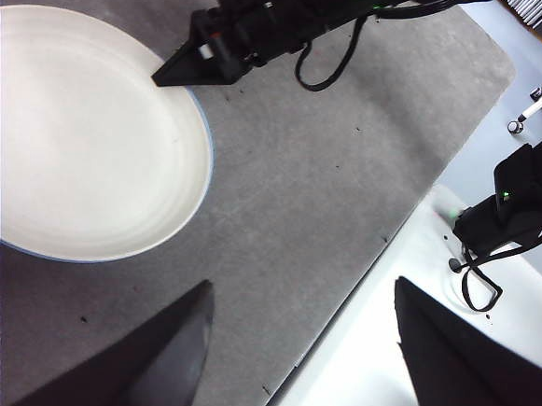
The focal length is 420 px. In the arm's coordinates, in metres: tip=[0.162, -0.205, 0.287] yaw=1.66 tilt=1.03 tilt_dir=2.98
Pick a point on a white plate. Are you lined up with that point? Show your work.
White plate: pixel (85, 141)
Where the gripper would land if it went straight down: below the picture
Offset right in the picture ≈ -0.109 m
Offset up in the picture ≈ 0.176 m
Picture right, in the arm's axes = (cos(yaw), sin(yaw)) = (cos(1.66), sin(1.66)) = (-0.089, 0.996)
Picture up, in the arm's axes = (-sin(yaw), cos(yaw)) = (-0.996, -0.089)
Move = offset right · picture right + offset up · picture up = -0.109 · (-0.089, 0.996) + 0.176 · (-0.996, -0.089) = (-0.166, -0.124) m
New position = tip + move = (0.162, -0.205) + (-0.166, -0.124) = (-0.004, -0.329) m
Distance to move = √((-0.166)² + (-0.124)²) = 0.207 m
Lined up (within 0.02 m)? 0.207 ≥ 0.02, so no
